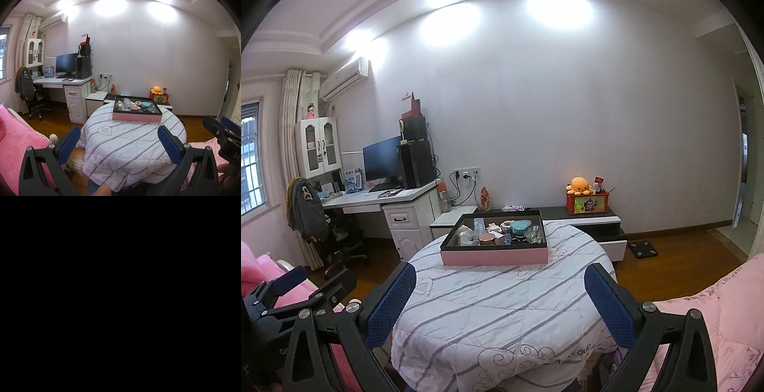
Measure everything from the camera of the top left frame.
[request] What's the distance from my viewpoint to the surface at x=46, y=86? Tell me briefly.
[reply] Its depth is about 1.3 m.
[request] Find the depth of the quilt-covered round table at x=128, y=144. Tell me briefly.
[reply] Roughly 0.3 m from the viewpoint.
[request] What's the straight distance from the quilt-covered round table at x=128, y=144 over to the surface at x=170, y=88? Tell me briefly.
[reply] Best guess: 1.7 m.
[request] Compare the depth of the surface at x=63, y=58 and the surface at x=148, y=153. Which is farther? Tell me briefly.
[reply] Farther: the surface at x=63, y=58
[request] Pick the nearer of the surface at x=170, y=88 and the surface at x=152, y=174. Tell me briefly.
[reply] The surface at x=152, y=174 is closest.
[request] From the camera, how far is the surface at x=64, y=88? Tell me briefly.
[reply] Roughly 1.3 m from the viewpoint.
